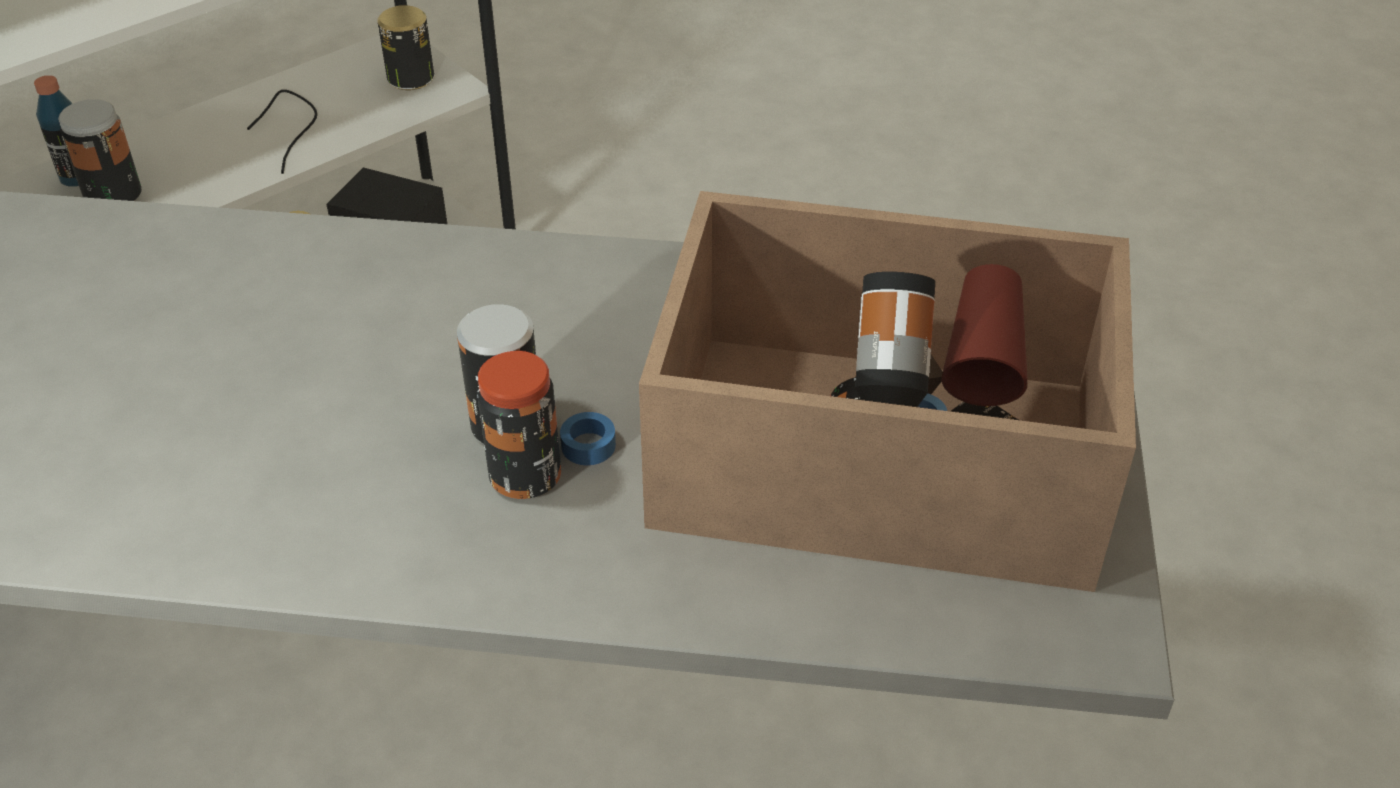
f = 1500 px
Measured from the camera, the cup at (x=988, y=338) is 4.1 feet away.
Measured from the camera, the bottle at (x=895, y=338) is 4.0 feet away.
Measured from the camera, the jar at (x=519, y=424) is 4.1 feet away.
Measured from the camera, the spot at pixel (x=972, y=486) is 3.9 feet away.
Measured from the camera, the spot at pixel (x=1173, y=304) is 8.1 feet away.
Measured from the camera, the spot at pixel (x=826, y=690) is 6.3 feet away.
Between the spot at pixel (x=1236, y=25) and the spot at pixel (x=961, y=256), the more distant from the lens is the spot at pixel (x=1236, y=25).
